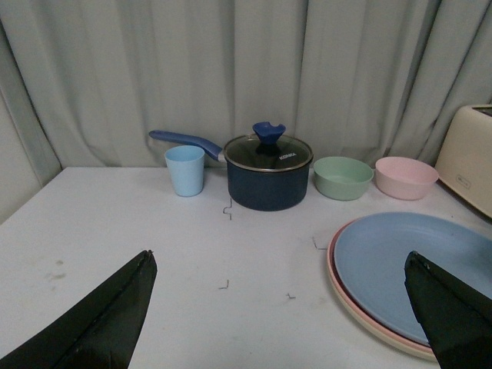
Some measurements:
Operator: Should the end effector go left or right so it's aligned with the blue plate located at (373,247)?
(a) right
(b) left
Robot: (a)
Operator: Is the blue plate beyond where the jaws end up after a 60 centimeters advance along their pointing direction?
(a) No
(b) Yes
Robot: (a)
